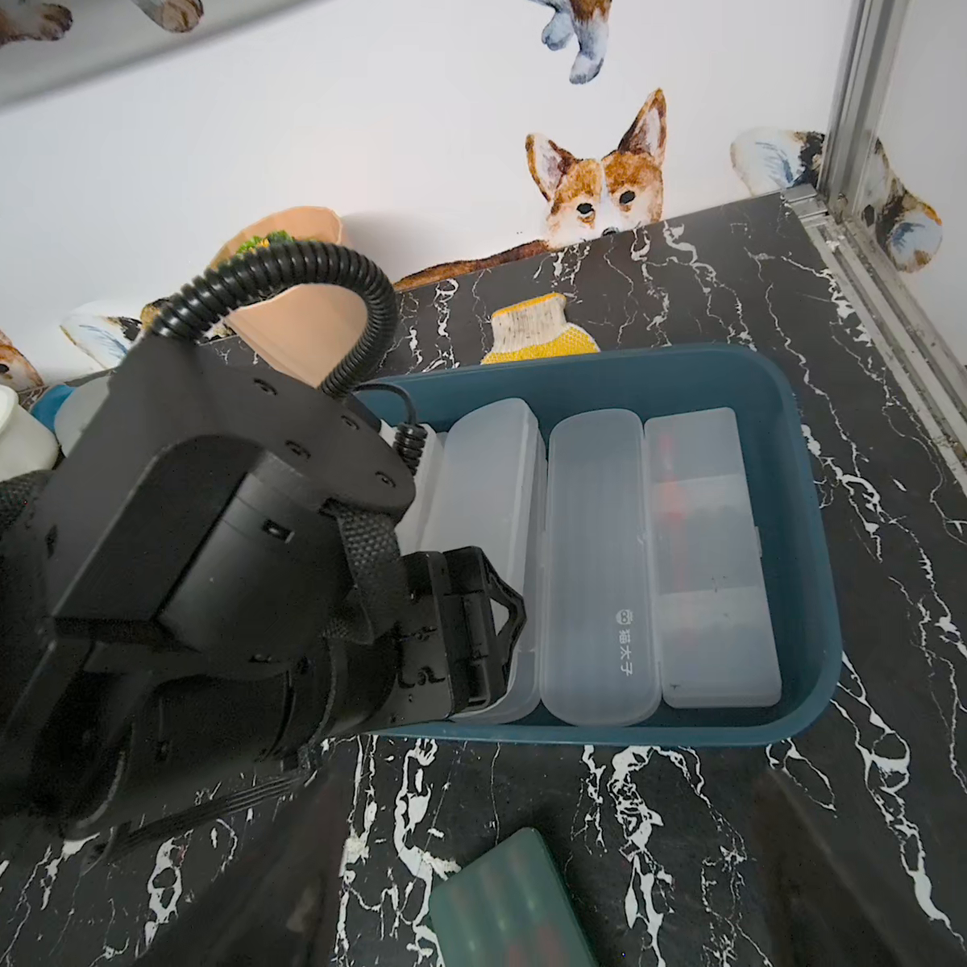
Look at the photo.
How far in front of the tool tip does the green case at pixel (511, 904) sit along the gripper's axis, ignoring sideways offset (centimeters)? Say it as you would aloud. ten centimetres
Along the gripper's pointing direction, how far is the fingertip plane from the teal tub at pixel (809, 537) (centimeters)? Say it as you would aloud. twenty centimetres
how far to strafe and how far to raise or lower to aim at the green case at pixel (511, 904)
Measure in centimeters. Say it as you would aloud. two centimetres to the left, then twenty-two centimetres down
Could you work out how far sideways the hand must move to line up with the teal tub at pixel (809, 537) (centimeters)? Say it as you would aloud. fourteen centimetres to the right
